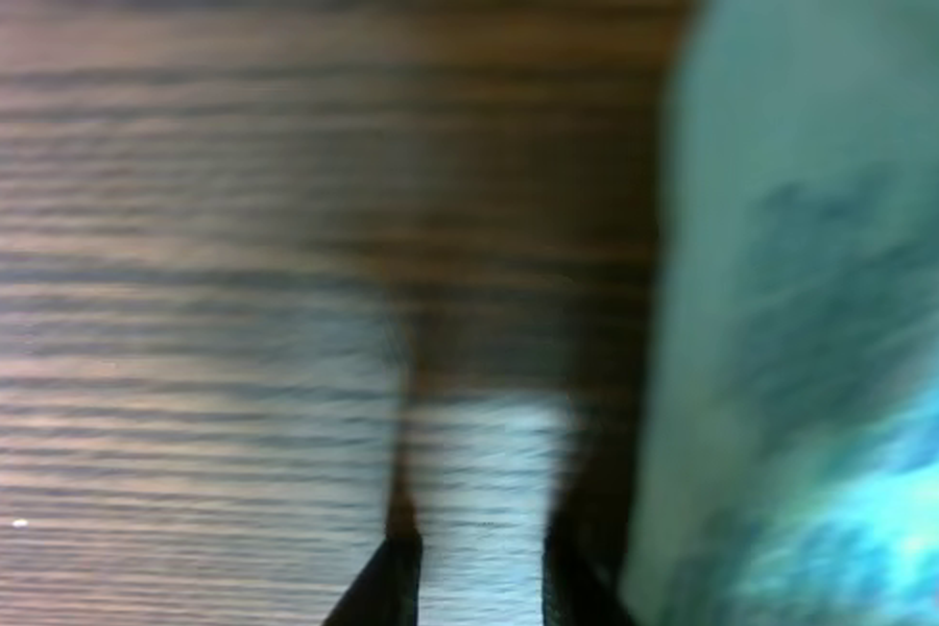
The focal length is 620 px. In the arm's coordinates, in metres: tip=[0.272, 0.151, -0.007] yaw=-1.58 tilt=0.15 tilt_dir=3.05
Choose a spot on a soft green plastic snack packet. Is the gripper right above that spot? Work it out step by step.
Soft green plastic snack packet: at (874, 544)
Where the gripper would land: (498, 555)
Offset right in the picture ≈ 0.053 m
Offset up in the picture ≈ 0.009 m
Picture right, in the arm's axes = (cos(yaw), sin(yaw)) = (cos(-1.58), sin(-1.58)) = (-0.009, -1.000)
Picture up, in the arm's axes = (-sin(yaw), cos(yaw)) = (1.000, -0.009)
Move = offset right × picture right + offset up × picture up = 0.053 × (-0.009, -1.000) + 0.009 × (1.000, -0.009) = (0.009, -0.053) m
New position = tip + move = (0.272, 0.151) + (0.009, -0.053) = (0.281, 0.098) m
Length of the move = √(0.009² + (-0.053)²) = 0.054 m
Lined up (within 0.02 m)? 0.054 ≥ 0.02, so no
